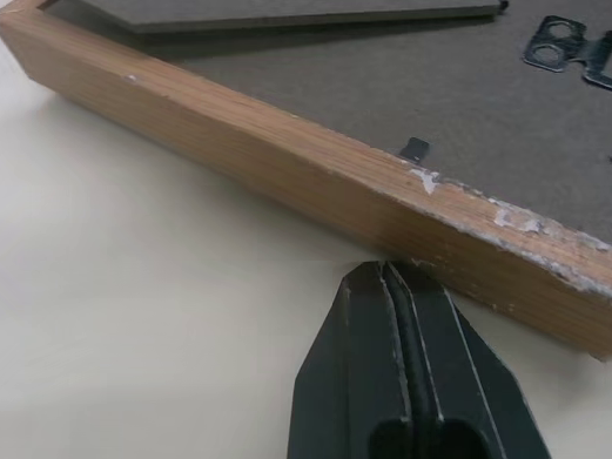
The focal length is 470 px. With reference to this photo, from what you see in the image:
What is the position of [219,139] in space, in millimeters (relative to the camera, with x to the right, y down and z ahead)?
(-17, -18, 95)

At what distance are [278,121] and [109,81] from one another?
4.2 centimetres

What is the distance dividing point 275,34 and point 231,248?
0.052 meters

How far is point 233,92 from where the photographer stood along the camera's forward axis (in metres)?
0.095

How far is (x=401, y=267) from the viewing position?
0.082 meters

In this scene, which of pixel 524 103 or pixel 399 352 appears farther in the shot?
pixel 524 103

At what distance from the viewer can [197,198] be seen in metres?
0.115

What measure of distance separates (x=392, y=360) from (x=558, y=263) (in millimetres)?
33

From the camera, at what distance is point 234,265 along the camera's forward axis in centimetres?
10.5

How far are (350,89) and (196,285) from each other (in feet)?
0.179

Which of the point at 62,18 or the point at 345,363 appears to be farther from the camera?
the point at 62,18

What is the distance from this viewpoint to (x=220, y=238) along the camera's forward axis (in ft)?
0.357

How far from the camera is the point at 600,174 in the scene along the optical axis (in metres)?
0.087

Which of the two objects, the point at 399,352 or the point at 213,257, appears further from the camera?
the point at 213,257

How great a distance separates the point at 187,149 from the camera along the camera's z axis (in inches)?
4.09

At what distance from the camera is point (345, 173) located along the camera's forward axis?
0.083 meters

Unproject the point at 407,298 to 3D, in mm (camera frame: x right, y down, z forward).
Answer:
(16, 11, 71)

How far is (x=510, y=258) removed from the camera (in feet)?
0.247

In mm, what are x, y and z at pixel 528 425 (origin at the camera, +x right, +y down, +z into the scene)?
(28, 25, 55)
